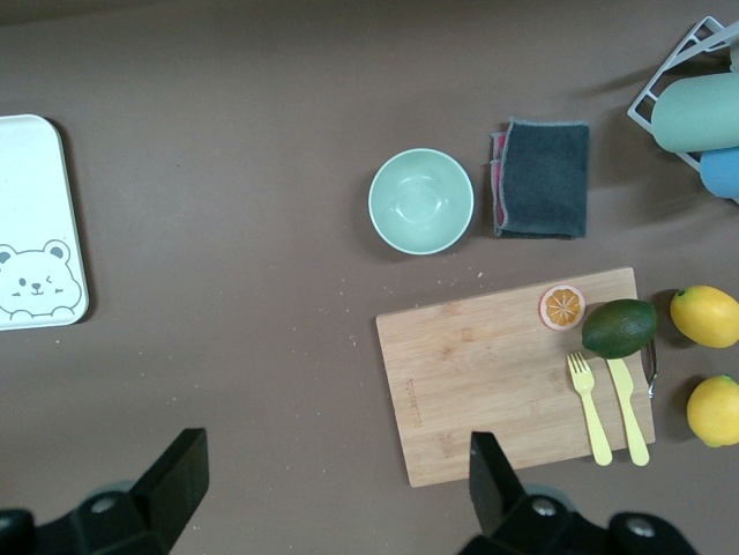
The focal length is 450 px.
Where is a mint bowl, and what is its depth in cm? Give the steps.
Position in the image: (422, 199)
Opposite edges: (420, 148), (420, 254)
Size in the image = 254 - 148 = 106 px
Physical size ~ 12.1 cm
Depth = focal length * physical size / size in the image = 450 * 12.1 / 106 = 51.4 cm
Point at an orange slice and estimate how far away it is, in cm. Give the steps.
Position in the image: (562, 303)
Opposite edges: (539, 307), (584, 307)
Size in the image = 584 - 539 = 45 px
Physical size ~ 5.6 cm
Depth = focal length * physical size / size in the image = 450 * 5.6 / 45 = 56.0 cm
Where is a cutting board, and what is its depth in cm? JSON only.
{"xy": [476, 363], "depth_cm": 57.0}
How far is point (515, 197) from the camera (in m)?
0.534
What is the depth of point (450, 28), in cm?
53.7
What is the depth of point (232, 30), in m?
0.543
